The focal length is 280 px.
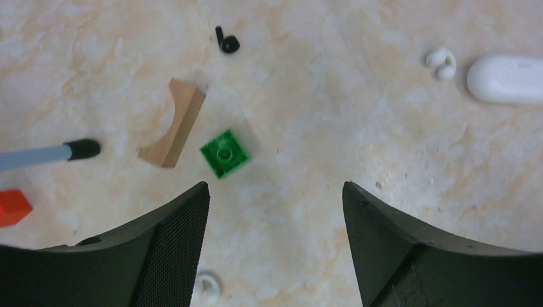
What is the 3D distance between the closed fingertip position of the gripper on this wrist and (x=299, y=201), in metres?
0.104

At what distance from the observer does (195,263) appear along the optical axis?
123mm

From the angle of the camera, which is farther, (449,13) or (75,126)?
(75,126)

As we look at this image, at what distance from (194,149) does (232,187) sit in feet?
0.166

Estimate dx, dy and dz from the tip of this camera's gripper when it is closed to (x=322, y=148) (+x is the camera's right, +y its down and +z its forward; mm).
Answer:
(42, -24, 100)

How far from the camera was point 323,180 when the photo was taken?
9.75 inches

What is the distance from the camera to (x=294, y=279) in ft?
0.802

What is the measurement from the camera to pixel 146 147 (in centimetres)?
23.7

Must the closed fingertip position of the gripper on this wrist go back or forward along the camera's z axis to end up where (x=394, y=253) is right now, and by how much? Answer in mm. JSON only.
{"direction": "back", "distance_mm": 64}

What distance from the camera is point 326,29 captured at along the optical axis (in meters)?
0.255

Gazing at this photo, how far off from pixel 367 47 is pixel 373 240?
0.664 ft

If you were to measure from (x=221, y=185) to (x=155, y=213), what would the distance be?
0.156 m

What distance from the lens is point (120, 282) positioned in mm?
62

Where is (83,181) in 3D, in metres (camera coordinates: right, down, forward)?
(-0.186, 0.027, 0.264)

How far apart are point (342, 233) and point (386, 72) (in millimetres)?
150

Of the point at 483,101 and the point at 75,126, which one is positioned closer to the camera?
the point at 483,101

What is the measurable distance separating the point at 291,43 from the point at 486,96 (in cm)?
17.4

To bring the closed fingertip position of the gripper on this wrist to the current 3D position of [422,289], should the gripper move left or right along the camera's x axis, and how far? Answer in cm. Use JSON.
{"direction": "right", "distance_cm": 3.7}

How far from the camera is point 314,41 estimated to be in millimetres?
255

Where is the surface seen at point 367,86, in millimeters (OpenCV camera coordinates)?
(82, -60, 249)

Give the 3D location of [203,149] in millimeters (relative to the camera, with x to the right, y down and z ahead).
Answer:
(-61, -4, 235)

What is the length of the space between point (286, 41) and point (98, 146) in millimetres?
204

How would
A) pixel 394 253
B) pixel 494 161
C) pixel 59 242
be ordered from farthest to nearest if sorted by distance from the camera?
pixel 59 242, pixel 494 161, pixel 394 253

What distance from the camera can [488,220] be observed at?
0.235 m

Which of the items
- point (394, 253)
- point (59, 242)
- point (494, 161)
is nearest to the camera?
point (394, 253)

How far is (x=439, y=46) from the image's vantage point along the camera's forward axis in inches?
9.71
